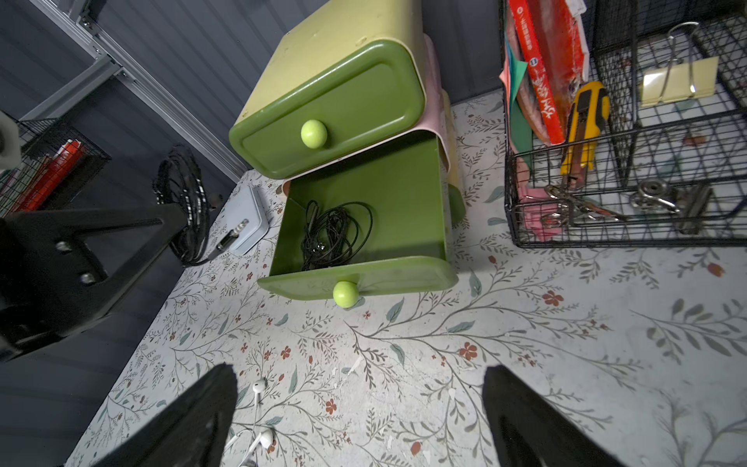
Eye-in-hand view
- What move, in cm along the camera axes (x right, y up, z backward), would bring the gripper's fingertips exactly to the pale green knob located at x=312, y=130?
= (-4.5, 13.4, -14.2)
